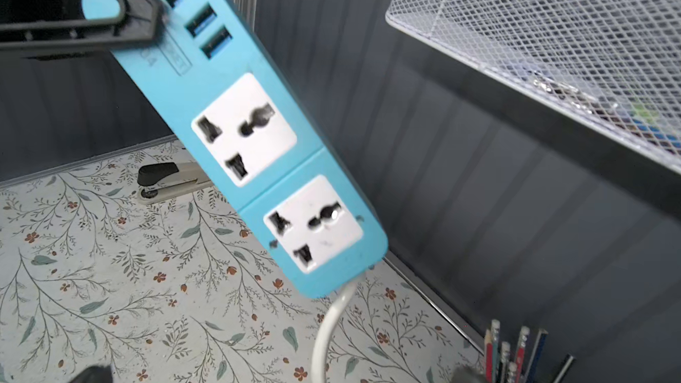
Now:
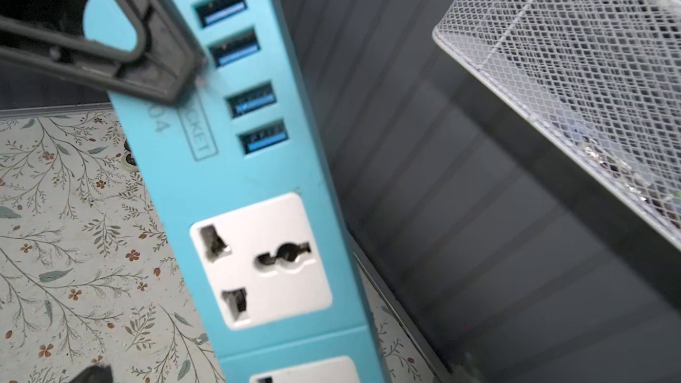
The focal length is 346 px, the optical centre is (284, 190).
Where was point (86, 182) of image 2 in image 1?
[109, 221]
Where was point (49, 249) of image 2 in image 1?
[85, 285]
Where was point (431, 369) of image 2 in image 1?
[460, 334]
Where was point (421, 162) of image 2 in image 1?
[410, 138]
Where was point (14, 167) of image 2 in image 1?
[44, 220]
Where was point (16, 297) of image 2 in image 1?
[62, 330]
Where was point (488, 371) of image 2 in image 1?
[515, 323]
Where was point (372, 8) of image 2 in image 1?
[337, 11]
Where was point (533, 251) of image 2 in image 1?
[527, 195]
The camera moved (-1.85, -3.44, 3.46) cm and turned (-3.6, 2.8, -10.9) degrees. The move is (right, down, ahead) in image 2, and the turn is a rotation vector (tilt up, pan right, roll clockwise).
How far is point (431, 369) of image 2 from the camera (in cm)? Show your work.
In image 1: (460, 334)
Lens distortion: small, but non-square pixels can throw off triangulation
Estimated depth ≈ 50.6 cm
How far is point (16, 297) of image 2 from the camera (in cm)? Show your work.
In image 1: (62, 330)
Lens distortion: small, but non-square pixels can throw off triangulation
Estimated depth ≈ 39.7 cm
